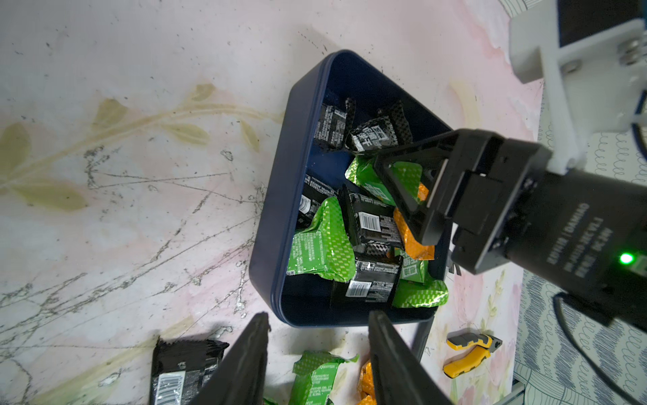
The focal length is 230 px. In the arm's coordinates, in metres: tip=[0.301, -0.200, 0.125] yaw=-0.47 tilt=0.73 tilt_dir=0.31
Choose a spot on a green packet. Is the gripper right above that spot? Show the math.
Green packet: at (322, 255)
Spot straight below the gripper: (268, 283)
Error right in the image ≈ 0.051 m
Error up in the image ≈ 0.008 m
Image right, in the arm's axes = (cos(yaw), sin(yaw)) = (cos(-0.47), sin(-0.47)) = (0.892, -0.453)
Image up, in the arm's axes = (-sin(yaw), cos(yaw)) = (0.453, 0.892)
Move = error right · image right + error up · image up = 0.051 · (0.892, -0.453) + 0.008 · (0.453, 0.892) = (0.049, -0.016) m
Target = tip + move = (0.301, -0.200) + (0.049, -0.016) = (0.350, -0.216) m
Length of the move = √(0.049² + (-0.016)²) = 0.052 m
Lined up (within 0.02 m)? 0.052 ≥ 0.02, so no
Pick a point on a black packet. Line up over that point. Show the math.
Black packet: at (185, 360)
Spot straight below the gripper: (268, 283)
Error right in the image ≈ -0.044 m
Error up in the image ≈ -0.052 m
Image right, in the arm's axes = (cos(yaw), sin(yaw)) = (cos(-0.47), sin(-0.47)) = (0.892, -0.453)
Image up, in the arm's axes = (-sin(yaw), cos(yaw)) = (0.453, 0.892)
Move = error right · image right + error up · image up = -0.044 · (0.892, -0.453) + (-0.052) · (0.453, 0.892) = (-0.063, -0.026) m
Target = tip + move = (0.301, -0.200) + (-0.063, -0.026) = (0.238, -0.226) m
Length of the move = √((-0.063)² + (-0.026)²) = 0.068 m
Lined up before moving (within 0.02 m)? 0.068 ≥ 0.02, so no
